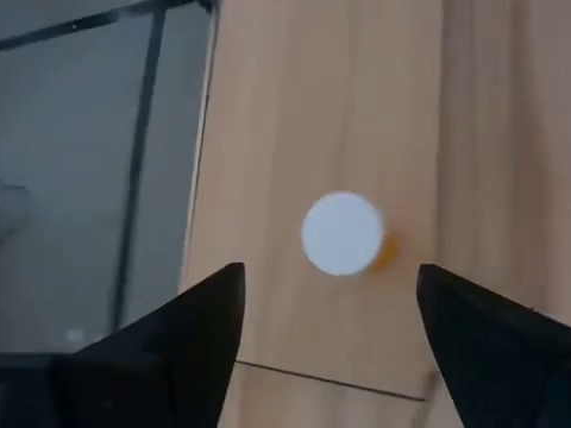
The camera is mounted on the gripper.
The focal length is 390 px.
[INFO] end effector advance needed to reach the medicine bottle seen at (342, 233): 9.5 cm.
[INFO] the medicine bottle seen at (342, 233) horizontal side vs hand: Right.
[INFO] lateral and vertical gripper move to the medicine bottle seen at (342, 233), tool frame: Right by 1.0 cm, down by 2.3 cm.
